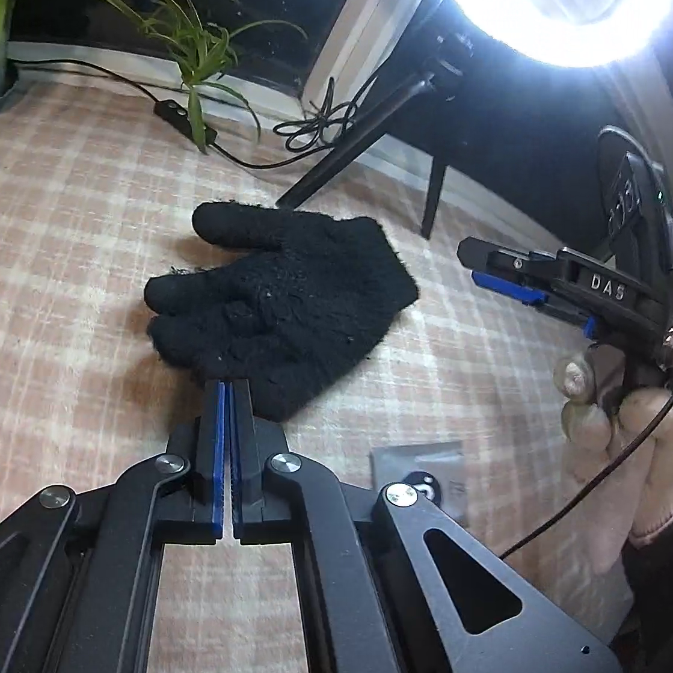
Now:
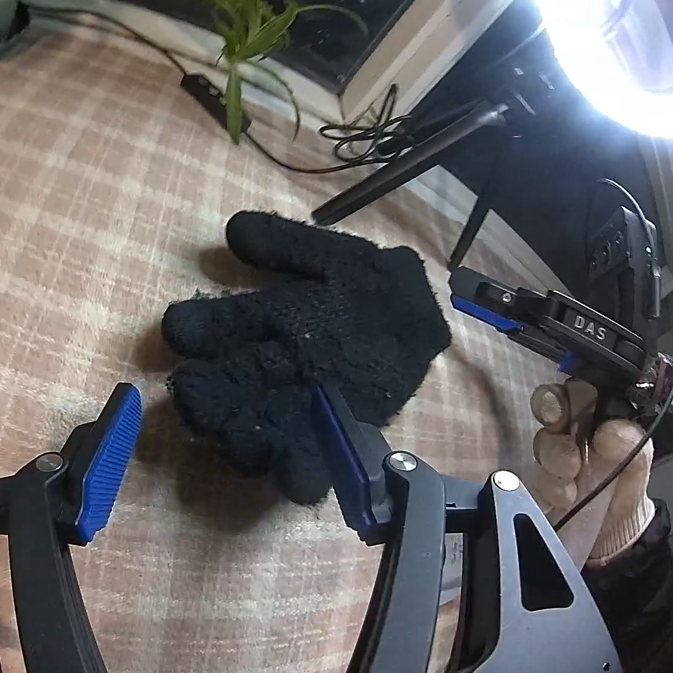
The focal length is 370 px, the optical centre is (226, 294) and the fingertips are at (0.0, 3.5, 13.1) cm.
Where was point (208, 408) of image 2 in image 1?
[181, 347]
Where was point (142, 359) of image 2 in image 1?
[134, 325]
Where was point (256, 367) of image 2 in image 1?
[224, 320]
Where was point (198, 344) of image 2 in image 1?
[173, 306]
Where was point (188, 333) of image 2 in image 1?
[165, 299]
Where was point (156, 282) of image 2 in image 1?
[142, 267]
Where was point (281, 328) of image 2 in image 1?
[245, 290]
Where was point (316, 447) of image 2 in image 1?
[277, 375]
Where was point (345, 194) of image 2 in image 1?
[303, 179]
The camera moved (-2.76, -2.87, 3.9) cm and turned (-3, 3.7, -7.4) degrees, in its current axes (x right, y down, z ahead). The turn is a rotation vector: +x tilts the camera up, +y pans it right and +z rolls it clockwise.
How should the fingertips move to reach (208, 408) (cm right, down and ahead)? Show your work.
Match in image 1: (181, 347)
Lens distortion: small
With the camera's turn undone = (181, 347) rotated by (3, -3.7, 7.4) degrees = (152, 320)
Shift in y = 320 - 408 = -88 px
Pixels from centre = 320 - 294 = 26 px
Depth = (focal length * move down - pixels from centre * move ahead) / shift = (370 * (-2.87) - 26 * 3.9) / (-88) = (-1061.9 - 101.4) / (-88) = -1163.3 / (-88) = 13.2 cm
Right of the camera = (x - centre x) * depth / focal length = (208 - 226) * 13.2 / 370 = -0.6 cm
Down from the camera = (y - centre y) * depth / focal length = (408 - 294) * 13.2 / 370 = 4.1 cm
Offset = (right, down, depth) - fingertips = (-0.6, 4.1, 13.2) - (0.0, 3.5, 13.1) = (-0.6, 0.6, 0.1) cm
Is that point where the fingertips would close? yes
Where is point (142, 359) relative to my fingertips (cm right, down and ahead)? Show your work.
Match in image 1: (134, 325)
Lens distortion: small
With the camera's turn undone = (134, 325) rotated by (3, -3.7, 7.4) degrees = (106, 292)
Shift in y = 292 - 359 = -67 px
Pixels from centre = 292 - 294 = -2 px
Depth = (focal length * move down - pixels from centre * move ahead) / shift = (370 * (-2.87) - (-2) * 3.9) / (-67) = (-1061.9 - (-7.8)) / (-67) = -1054.1 / (-67) = 15.7 cm
Right of the camera = (x - centre x) * depth / focal length = (142 - 226) * 15.7 / 370 = -3.6 cm
Down from the camera = (y - centre y) * depth / focal length = (359 - 294) * 15.7 / 370 = 2.8 cm
Offset = (right, down, depth) - fingertips = (-3.6, 2.8, 15.7) - (0.0, 3.5, 13.1) = (-3.6, -0.7, 2.6) cm
Is that point where the fingertips would close? no
